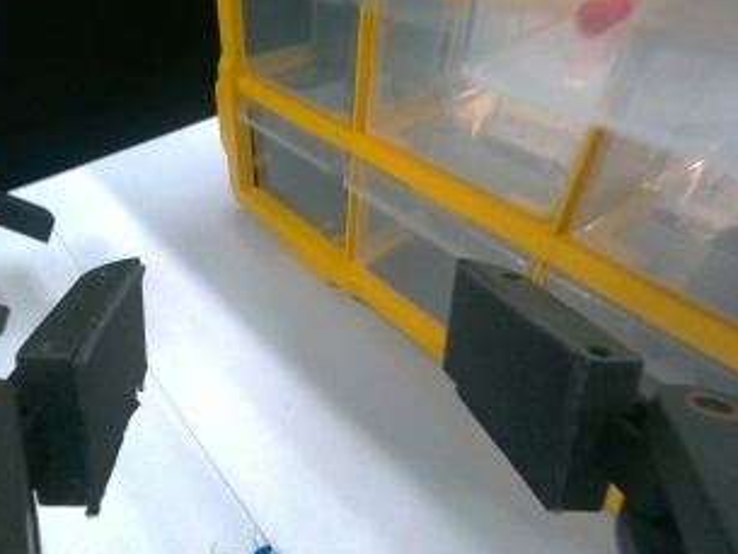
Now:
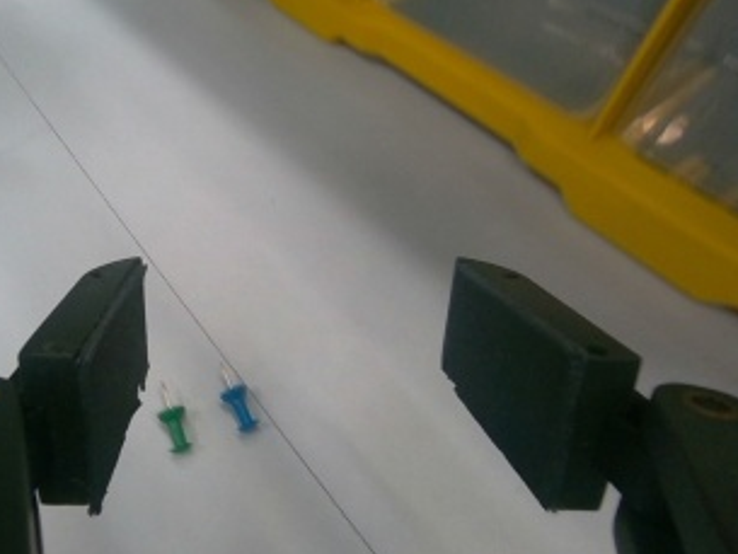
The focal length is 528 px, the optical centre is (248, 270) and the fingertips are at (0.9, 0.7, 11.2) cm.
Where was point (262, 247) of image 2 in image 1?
[282, 440]
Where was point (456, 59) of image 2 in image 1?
[412, 312]
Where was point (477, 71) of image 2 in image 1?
[427, 322]
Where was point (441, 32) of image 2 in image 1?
[402, 292]
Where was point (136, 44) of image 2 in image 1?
[191, 279]
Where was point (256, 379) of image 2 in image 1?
[278, 540]
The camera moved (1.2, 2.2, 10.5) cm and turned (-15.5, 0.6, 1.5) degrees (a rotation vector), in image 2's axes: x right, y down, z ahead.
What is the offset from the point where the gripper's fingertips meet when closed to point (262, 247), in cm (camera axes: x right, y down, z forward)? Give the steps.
In image 1: (282, 440)
Lens distortion: small
Without the rotation = (282, 440) rotated by (15.5, -0.6, -1.5) degrees = (277, 291)
Disparity in y = 291 - 247 = 44 px
Pixels from centre = 291 - 270 = 21 px
Depth = (focal length · move down - pixels from centre · move ahead) / disparity = (528 · 2.2 - 21 · 10.5) / 44 = (1161.6 - 220.5) / 44 = 941.1 / 44 = 21.4 cm
Right of the camera = (x - centre x) · depth / focal length = (262 - 248) · 21.4 / 528 = 0.6 cm
Down from the camera = (y - centre y) · depth / focal length = (247 - 270) · 21.4 / 528 = -0.9 cm
Offset = (right, down, depth) - fingertips = (0.6, -0.9, 21.4) - (0.9, 0.7, 11.2) = (-0.3, -1.6, 10.2) cm
Is that point where the fingertips would close? no
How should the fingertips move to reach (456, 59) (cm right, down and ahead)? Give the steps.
In image 1: (412, 312)
Lens distortion: small
Without the rotation = (412, 312) rotated by (15.5, -0.6, -1.5) degrees = (408, 164)
Disparity in y = 164 - 59 = 105 px
Pixels from centre = 164 - 270 = -106 px
Depth = (focal length · move down - pixels from centre · move ahead) / disparity = (528 · 2.2 - (-106) · 10.5) / 105 = (1161.6 - (-1113)) / 105 = 2274.6 / 105 = 21.7 cm
Right of the camera = (x - centre x) · depth / focal length = (456 - 248) · 21.7 / 528 = 8.5 cm
Down from the camera = (y - centre y) · depth / focal length = (59 - 270) · 21.7 / 528 = -8.7 cm
Offset = (right, down, depth) - fingertips = (8.5, -8.7, 21.7) - (0.9, 0.7, 11.2) = (7.6, -9.4, 10.5) cm
Is that point where the fingertips would close? no
